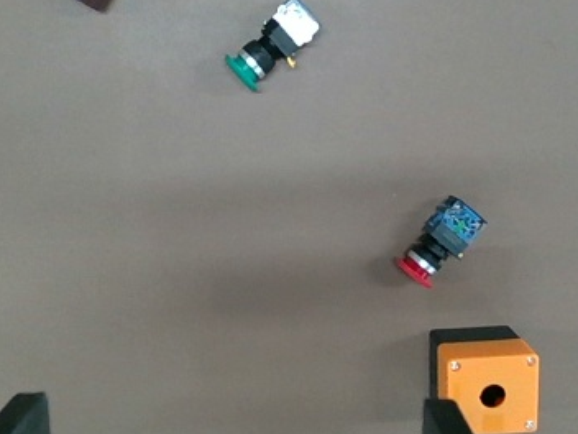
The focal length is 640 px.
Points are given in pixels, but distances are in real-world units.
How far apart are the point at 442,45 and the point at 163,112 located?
0.806ft

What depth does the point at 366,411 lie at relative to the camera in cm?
60.8

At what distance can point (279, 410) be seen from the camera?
0.605 meters

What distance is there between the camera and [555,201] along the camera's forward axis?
0.569 m

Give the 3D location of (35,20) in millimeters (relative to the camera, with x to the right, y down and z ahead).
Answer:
(-213, -165, 522)

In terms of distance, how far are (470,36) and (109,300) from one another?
0.393m

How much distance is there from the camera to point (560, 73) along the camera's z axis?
0.544 metres

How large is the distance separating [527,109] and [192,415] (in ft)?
1.350

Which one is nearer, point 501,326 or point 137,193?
point 137,193

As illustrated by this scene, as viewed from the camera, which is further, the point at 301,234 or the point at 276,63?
the point at 301,234

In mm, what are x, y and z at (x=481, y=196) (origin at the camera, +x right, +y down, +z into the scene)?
(171, -19, 566)

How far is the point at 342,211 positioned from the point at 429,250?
0.271 ft

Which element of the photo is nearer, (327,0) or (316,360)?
(327,0)

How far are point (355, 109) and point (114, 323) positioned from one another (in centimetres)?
28.9

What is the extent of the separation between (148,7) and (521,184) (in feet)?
1.175

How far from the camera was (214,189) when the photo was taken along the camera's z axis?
1.831 ft

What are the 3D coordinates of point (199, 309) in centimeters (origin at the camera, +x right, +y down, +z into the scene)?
(-8.1, 8.4, 58.2)

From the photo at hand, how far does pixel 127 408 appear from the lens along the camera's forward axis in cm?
60.1

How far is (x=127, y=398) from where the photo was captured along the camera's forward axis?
0.598 meters

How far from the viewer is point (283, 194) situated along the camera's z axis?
22.07 inches

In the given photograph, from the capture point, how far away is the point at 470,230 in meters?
0.548
